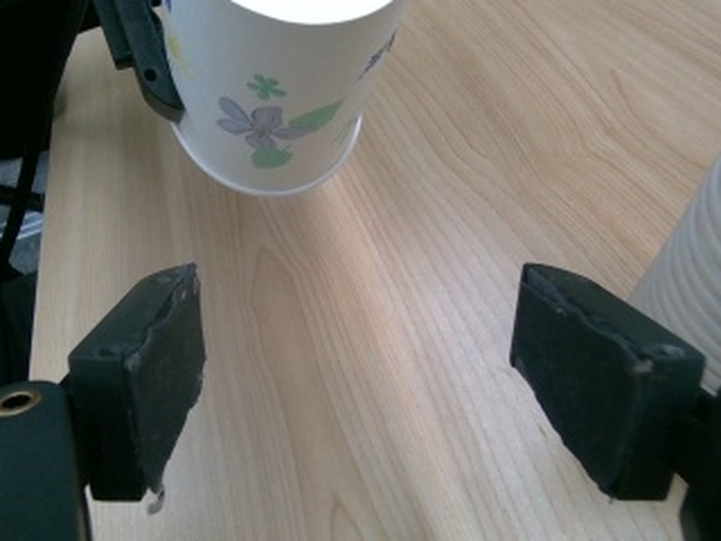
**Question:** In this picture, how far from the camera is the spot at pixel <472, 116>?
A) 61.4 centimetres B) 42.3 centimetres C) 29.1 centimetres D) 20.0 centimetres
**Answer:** C

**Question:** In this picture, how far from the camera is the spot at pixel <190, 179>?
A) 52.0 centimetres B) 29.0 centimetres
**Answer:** B

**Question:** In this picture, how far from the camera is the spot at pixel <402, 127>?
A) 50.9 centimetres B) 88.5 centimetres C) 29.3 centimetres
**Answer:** C

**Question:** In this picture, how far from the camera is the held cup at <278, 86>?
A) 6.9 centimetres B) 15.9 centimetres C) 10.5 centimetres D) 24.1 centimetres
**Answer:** C

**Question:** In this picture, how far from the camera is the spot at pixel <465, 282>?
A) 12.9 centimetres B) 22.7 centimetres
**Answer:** B

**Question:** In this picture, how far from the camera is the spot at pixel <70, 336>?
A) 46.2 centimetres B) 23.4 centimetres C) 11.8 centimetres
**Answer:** B

